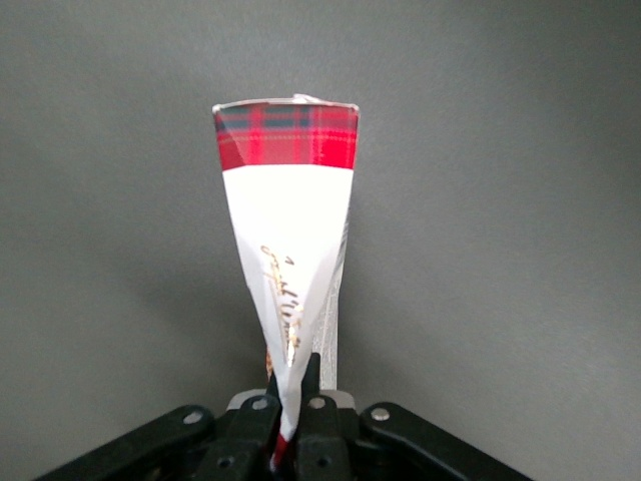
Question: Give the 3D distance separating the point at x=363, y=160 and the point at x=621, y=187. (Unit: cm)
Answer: 16

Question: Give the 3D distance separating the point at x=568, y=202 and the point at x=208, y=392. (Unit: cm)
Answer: 25

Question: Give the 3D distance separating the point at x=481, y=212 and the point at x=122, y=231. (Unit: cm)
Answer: 21

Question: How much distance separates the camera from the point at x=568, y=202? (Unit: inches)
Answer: 9

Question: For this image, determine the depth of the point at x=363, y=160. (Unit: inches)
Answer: 9

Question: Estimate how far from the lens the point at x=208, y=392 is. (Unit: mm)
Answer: 239

